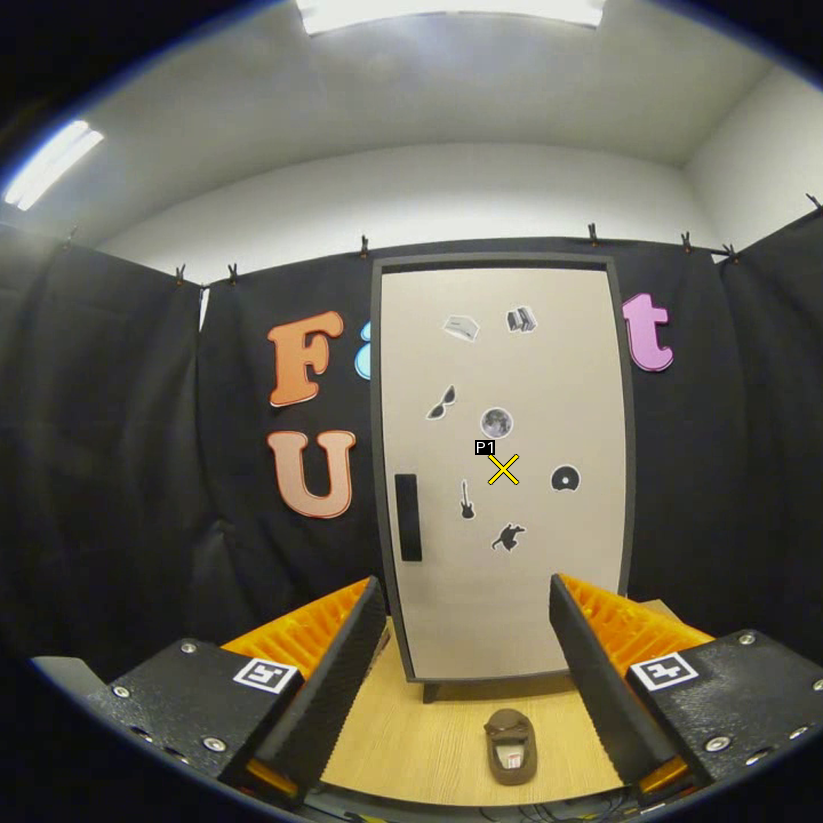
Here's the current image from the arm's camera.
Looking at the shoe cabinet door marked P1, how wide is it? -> 36.9 cm.
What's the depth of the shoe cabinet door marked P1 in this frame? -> 50.0 cm.
